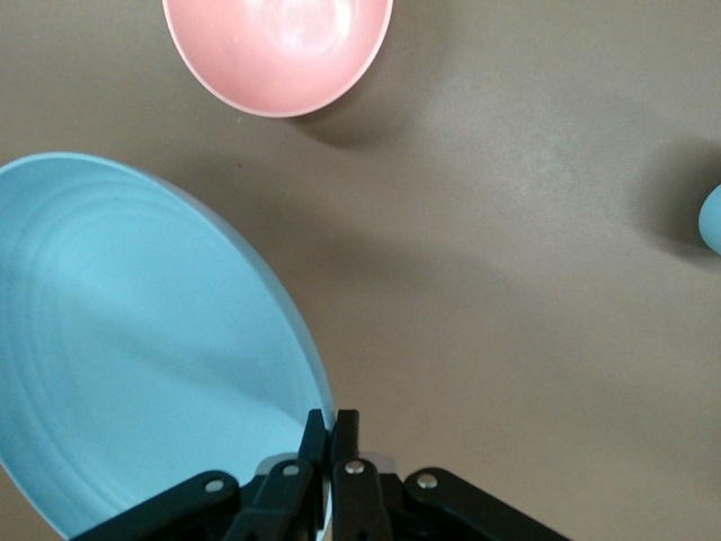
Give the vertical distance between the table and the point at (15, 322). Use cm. 15.6 cm
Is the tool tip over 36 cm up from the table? Nope
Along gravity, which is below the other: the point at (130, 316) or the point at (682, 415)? The point at (682, 415)
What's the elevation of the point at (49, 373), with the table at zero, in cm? 15.4 cm
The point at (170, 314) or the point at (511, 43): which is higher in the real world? The point at (170, 314)
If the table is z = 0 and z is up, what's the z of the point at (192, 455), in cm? 15.6 cm
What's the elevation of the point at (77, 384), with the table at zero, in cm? 15.2 cm
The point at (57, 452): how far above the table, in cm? 16.4 cm
